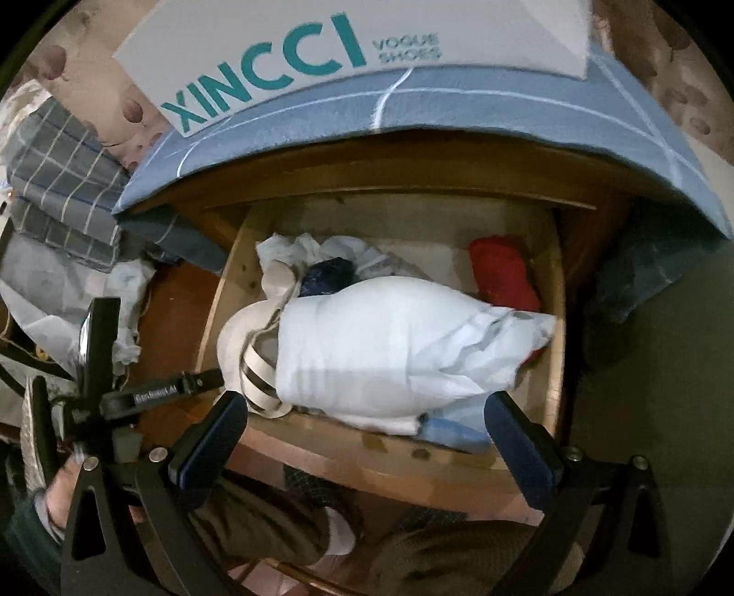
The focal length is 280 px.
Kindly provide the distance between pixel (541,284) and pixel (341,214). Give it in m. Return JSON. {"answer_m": 0.27}
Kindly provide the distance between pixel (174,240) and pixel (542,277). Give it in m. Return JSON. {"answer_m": 0.44}
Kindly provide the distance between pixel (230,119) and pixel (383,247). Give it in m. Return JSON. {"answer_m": 0.23}
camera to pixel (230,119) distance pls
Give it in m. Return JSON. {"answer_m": 0.15}
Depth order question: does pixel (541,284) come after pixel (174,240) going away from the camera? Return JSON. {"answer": false}
